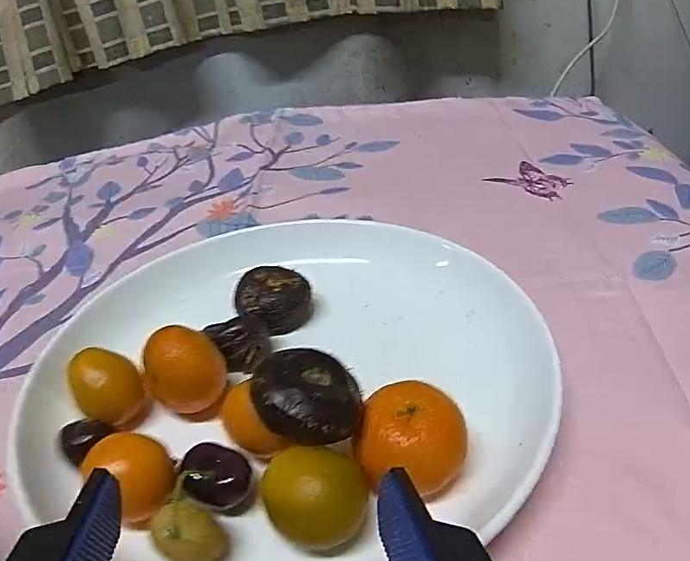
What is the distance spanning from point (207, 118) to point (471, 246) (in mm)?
843

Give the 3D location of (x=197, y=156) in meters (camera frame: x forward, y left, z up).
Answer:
(0.546, 0.154, 0.135)

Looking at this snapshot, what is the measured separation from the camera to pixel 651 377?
0.232 m

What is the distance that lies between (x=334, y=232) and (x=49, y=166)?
1.626ft

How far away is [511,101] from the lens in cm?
58.8

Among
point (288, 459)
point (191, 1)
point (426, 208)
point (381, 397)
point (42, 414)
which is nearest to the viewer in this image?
point (288, 459)

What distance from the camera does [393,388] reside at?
0.200 meters

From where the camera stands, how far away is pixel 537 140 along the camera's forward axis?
1.643 feet

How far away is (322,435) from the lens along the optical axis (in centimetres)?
17.7

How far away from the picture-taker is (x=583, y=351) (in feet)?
0.836

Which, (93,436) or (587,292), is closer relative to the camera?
(93,436)

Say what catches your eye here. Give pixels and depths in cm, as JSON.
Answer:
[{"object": "small yellow-green fruit", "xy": [190, 534], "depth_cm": 16.7}, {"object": "duller yellow-green citrus", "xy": [315, 497], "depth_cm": 16.7}]

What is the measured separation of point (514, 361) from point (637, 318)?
9.2cm

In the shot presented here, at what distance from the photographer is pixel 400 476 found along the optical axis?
112 mm

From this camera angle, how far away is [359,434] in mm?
190

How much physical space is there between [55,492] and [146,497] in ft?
0.170

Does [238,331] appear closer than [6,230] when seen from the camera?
Yes

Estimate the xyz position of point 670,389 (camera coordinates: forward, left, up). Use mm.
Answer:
(223, -162, -47)
